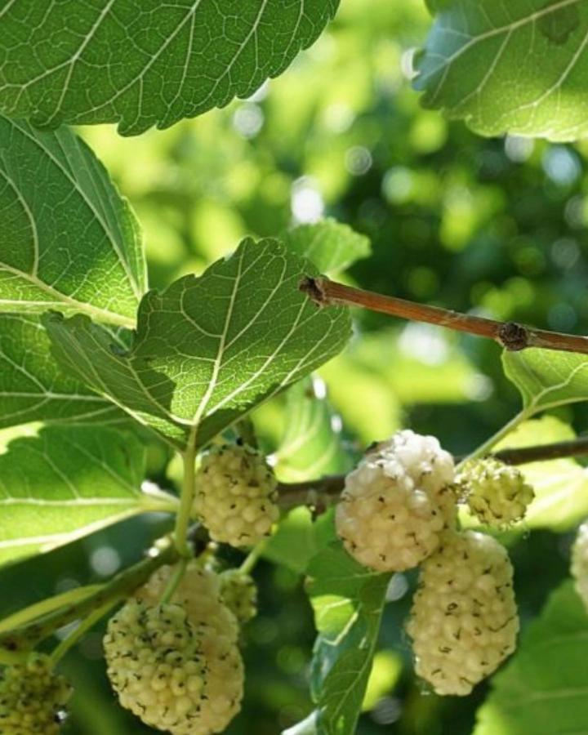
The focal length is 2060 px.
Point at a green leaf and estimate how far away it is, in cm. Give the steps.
Position in the image: (209, 345)
Edges: (79, 379), (346, 310)
Apparent size = sqrt((346 - 79)^2 + (379 - 310)^2) = 276 px
Physical size: about 3.6 cm
Distance = focal length * physical size / apparent size = 2060 * 3.6 / 276 = 26.9 cm
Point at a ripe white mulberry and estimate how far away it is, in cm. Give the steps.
Position in the image: (464, 612)
Edges: (451, 692), (475, 532)
Apparent size = sqrt((475 - 451)^2 + (692 - 532)^2) = 162 px
Physical size: about 2.3 cm
Distance = focal length * physical size / apparent size = 2060 * 2.3 / 162 = 29.2 cm
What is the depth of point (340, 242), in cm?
35.5
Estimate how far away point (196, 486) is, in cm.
29.4
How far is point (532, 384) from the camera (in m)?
0.29
